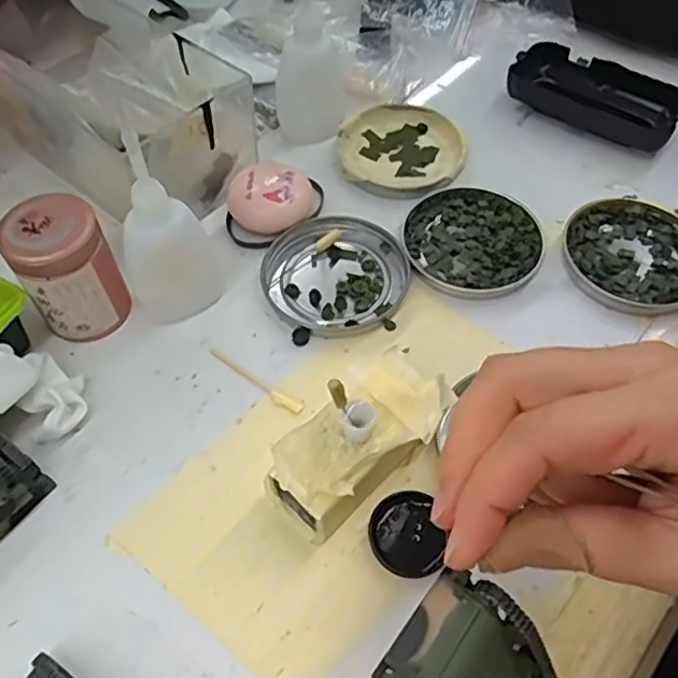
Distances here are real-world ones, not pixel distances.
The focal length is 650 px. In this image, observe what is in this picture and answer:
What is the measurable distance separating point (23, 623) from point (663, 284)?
1.144ft

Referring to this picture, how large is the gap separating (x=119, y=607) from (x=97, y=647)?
0.64 inches

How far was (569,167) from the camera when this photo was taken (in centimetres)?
41.7

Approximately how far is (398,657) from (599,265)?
0.26m

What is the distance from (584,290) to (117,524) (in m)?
0.27

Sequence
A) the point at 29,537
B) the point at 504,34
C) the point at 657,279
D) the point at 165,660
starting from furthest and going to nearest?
the point at 504,34, the point at 657,279, the point at 29,537, the point at 165,660

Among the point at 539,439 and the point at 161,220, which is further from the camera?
the point at 161,220

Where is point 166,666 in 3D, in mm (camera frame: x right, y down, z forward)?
(-68, 129, 255)

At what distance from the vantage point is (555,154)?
42.4 centimetres

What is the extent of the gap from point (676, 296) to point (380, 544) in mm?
206

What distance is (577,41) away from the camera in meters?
0.48

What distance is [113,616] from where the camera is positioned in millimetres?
266

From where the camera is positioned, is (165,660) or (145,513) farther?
(145,513)

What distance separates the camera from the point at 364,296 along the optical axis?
1.160ft

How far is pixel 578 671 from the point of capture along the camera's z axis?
0.827 ft

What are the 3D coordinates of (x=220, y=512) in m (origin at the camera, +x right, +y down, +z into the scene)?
(-0.053, 0.078, 0.290)

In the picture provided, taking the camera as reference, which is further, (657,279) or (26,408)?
(657,279)

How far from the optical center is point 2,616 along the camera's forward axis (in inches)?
10.48

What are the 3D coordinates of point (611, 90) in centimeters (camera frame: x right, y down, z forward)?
(18.5, -16.9, 44.1)

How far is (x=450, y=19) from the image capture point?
48.3 cm

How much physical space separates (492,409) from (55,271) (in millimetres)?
210

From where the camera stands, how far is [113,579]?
274mm

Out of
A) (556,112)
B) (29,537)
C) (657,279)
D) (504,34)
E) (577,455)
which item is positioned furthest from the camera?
(504,34)
